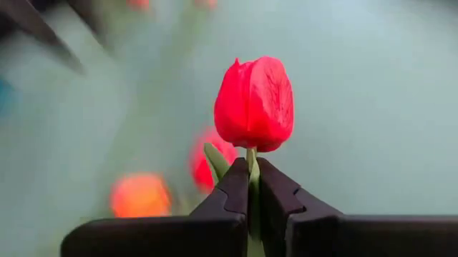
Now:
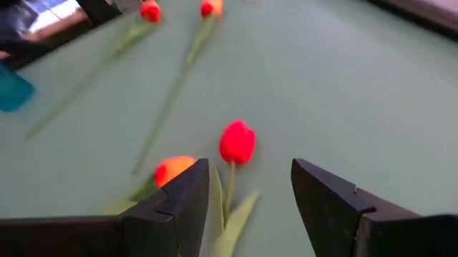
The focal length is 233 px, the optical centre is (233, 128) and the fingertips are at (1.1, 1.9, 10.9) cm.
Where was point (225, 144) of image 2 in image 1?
[197, 166]
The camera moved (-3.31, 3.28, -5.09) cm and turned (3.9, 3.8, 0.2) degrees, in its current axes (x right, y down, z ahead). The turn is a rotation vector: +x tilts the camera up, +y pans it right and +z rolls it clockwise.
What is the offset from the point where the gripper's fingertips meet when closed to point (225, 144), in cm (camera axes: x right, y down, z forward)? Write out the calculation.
Match in image 1: (197, 166)
Lens distortion: small
With the camera's turn undone = (197, 166) rotated by (-3.9, -3.8, -0.2) degrees = (181, 183)
Parallax in x = 181 − 225 = -44 px
Pixels from centre = 181 − 233 = -52 px
Depth = (focal length × move right − pixels from centre × move ahead) / parallax = (233 × (-3.31) − (-52) × (-5.09)) / (-44) = (-771.23 − 264.68) / (-44) = -1035.91 / (-44) = 23.5 cm
Right of the camera = (x − centre x) × depth / focal length = (225 − 233) × 23.5 / 233 = -0.8 cm
Down from the camera = (y − centre y) × depth / focal length = (144 − 128) × 23.5 / 233 = 1.6 cm
Offset = (right, down, depth) − fingertips = (-0.8, 1.6, 23.5) − (1.1, 1.9, 10.9) = (-1.9, -0.3, 12.6) cm
Between the fingers? no
